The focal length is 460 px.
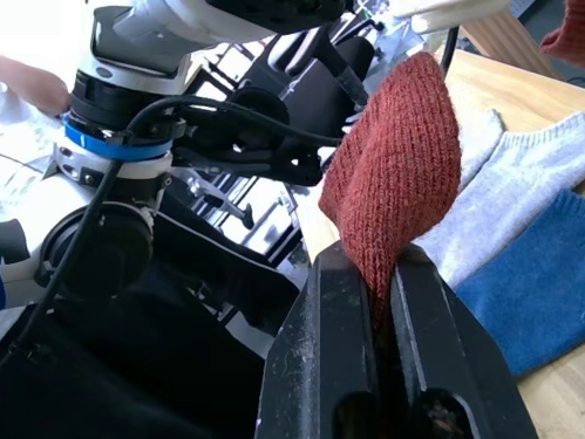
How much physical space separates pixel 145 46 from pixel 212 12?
61 mm

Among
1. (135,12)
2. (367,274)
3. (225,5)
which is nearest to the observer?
(367,274)

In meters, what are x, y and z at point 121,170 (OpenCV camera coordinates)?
(-0.099, -0.029, 0.273)

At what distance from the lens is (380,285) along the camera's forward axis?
7.5 centimetres

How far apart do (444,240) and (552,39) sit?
20.8 centimetres

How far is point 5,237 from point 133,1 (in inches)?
6.56

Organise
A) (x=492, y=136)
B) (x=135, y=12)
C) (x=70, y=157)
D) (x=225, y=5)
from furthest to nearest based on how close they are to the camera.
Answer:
(x=492, y=136)
(x=70, y=157)
(x=135, y=12)
(x=225, y=5)

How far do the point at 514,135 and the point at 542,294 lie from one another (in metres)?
0.149

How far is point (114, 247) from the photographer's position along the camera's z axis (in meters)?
0.280

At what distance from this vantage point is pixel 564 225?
277mm

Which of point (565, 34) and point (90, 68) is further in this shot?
point (90, 68)

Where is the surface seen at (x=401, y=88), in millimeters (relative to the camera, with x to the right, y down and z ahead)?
(20, -25, 84)

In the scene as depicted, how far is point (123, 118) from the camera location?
258mm

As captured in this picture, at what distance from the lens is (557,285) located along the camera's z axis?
0.259 m

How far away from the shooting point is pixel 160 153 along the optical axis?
0.281m

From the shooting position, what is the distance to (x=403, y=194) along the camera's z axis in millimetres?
78

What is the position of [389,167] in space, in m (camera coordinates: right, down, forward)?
(0.017, -0.009, 0.079)

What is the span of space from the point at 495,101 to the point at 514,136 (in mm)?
87

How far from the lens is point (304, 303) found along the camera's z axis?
0.071 m

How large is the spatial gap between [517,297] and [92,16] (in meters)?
0.281

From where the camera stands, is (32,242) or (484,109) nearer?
(32,242)

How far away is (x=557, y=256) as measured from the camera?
0.270 meters

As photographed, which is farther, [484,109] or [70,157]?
[484,109]
